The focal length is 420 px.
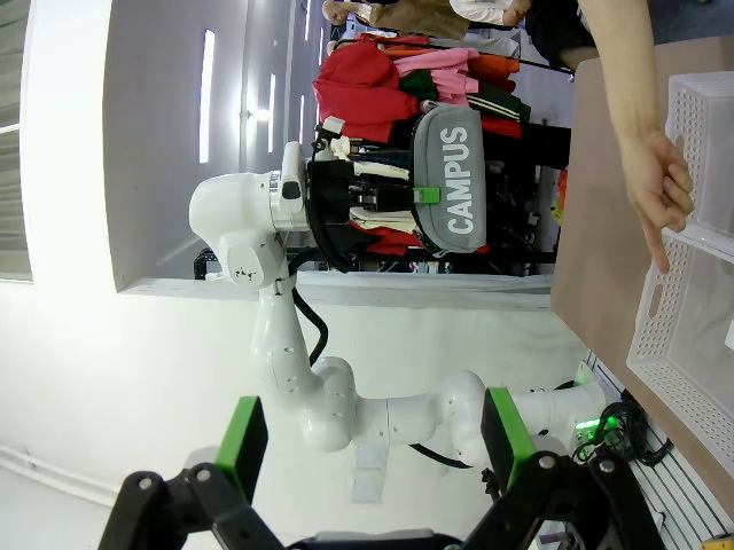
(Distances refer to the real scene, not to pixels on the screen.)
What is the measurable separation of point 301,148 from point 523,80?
124.59 inches

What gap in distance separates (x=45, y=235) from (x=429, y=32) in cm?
279.2

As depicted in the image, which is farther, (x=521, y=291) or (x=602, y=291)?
(x=521, y=291)

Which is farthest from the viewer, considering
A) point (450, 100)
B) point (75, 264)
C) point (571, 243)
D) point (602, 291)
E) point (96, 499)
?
point (96, 499)

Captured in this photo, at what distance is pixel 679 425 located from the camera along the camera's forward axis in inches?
18.50

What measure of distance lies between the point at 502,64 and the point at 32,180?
2.419 metres

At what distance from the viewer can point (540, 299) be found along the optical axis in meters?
2.059

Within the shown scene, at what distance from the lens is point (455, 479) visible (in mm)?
2190

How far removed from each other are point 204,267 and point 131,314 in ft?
1.654

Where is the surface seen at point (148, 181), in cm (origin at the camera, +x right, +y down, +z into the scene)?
(-127.6, -58.9, 212.4)

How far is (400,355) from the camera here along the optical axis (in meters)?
1.981

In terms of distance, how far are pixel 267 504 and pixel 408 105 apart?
91.47 inches

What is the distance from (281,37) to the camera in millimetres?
4677

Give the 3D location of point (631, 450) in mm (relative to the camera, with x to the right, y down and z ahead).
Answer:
(560, 358, 715)

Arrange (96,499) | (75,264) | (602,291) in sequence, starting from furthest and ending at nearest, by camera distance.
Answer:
(96,499), (75,264), (602,291)

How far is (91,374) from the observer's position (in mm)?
1972

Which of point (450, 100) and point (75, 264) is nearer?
point (450, 100)

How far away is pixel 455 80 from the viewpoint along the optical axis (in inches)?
63.20

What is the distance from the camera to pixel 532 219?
9.615 ft

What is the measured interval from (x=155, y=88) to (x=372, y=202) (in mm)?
2214

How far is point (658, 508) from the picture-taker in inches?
23.57

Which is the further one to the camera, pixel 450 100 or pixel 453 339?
pixel 453 339

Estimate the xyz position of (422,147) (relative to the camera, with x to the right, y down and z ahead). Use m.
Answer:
(0.073, -0.187, 0.547)
